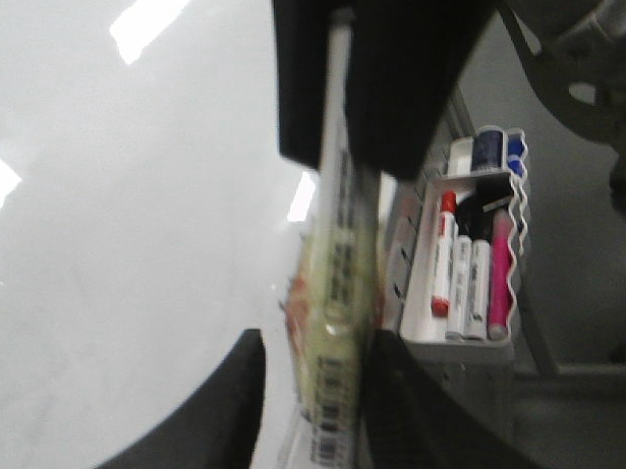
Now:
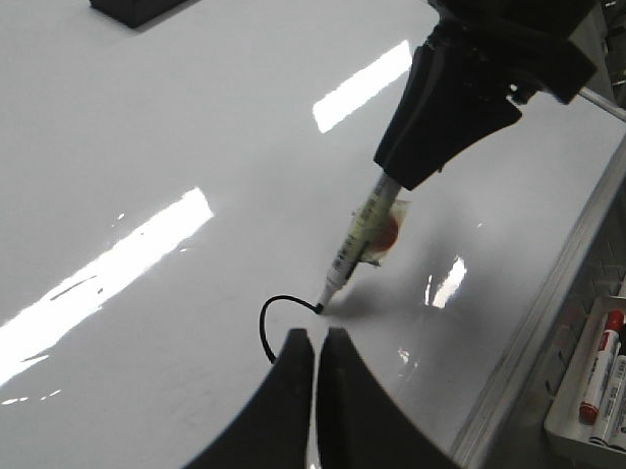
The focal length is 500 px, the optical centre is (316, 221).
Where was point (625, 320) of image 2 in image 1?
[458, 200]
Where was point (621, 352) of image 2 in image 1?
[459, 233]
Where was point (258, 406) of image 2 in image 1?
on the gripper
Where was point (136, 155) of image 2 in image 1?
out of view
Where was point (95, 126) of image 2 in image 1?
out of view
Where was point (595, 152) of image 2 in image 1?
hidden
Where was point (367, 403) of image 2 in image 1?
on the gripper
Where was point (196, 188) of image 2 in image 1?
out of view
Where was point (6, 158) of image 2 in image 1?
out of view
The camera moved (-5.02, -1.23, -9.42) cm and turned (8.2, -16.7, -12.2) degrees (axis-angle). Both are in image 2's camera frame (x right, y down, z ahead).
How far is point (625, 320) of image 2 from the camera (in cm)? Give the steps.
In image 1: (458, 200)
Lens distortion: small
With the camera's turn undone = (458, 200) rotated by (-8.2, 16.7, 12.2) degrees = (630, 326)
Shift in y = 326 − 320 = 6 px, too small to triangulate
Depth by eye ≈ 52.2 cm
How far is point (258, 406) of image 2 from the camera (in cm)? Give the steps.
In image 1: it moves with the camera, so can't triangulate
Depth by eye ≈ 7.9 cm
